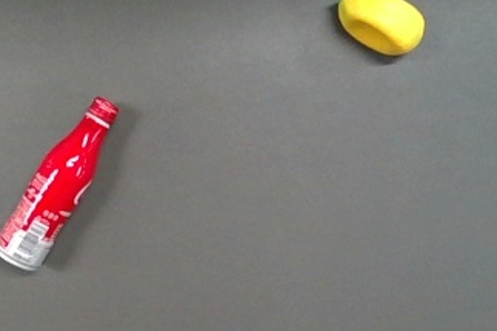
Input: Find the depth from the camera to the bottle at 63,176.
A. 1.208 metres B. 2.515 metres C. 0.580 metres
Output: C
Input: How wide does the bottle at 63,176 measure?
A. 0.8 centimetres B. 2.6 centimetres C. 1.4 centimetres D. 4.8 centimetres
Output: D
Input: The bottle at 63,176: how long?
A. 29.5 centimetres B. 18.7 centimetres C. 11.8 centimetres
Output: B
